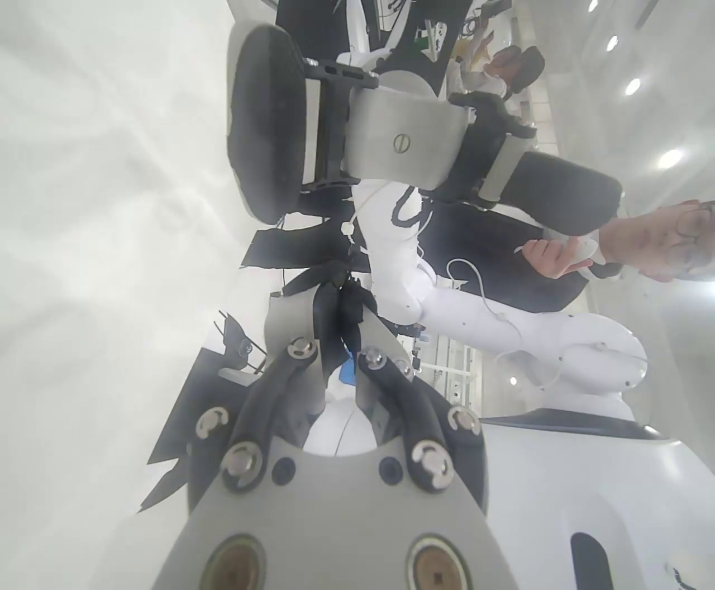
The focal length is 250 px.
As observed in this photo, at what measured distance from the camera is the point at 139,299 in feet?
0.944

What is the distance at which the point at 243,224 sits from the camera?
43.1cm

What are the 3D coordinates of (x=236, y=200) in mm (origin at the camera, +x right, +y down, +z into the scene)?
(-177, -153, 410)

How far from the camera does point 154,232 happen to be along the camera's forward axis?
29.4 centimetres

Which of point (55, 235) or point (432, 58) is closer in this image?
point (432, 58)

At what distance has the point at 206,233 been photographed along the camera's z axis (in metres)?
0.363

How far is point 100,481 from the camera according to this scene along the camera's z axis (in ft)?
0.890

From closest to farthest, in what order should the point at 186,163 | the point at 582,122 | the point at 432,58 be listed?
the point at 432,58
the point at 186,163
the point at 582,122

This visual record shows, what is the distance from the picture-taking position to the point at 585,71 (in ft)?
14.438

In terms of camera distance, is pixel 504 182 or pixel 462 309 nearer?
pixel 504 182

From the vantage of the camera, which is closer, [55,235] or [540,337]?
[55,235]

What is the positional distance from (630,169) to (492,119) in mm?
5848

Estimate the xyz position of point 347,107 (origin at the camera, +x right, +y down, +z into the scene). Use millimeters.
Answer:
(1, -83, 111)

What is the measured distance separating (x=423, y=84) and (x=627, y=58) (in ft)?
21.862

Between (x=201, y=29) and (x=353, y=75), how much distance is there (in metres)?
0.372

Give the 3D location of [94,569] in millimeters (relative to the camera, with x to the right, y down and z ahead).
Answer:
(-276, 305, 274)

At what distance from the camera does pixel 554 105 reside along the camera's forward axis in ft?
15.838

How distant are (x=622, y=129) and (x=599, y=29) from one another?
1.914m

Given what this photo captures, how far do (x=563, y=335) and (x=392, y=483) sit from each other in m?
0.451

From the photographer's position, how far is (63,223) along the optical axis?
22.0 centimetres

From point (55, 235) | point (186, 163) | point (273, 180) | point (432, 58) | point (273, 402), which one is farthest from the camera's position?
point (186, 163)

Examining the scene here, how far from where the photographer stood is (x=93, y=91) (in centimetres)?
22.7

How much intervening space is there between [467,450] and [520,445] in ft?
1.029
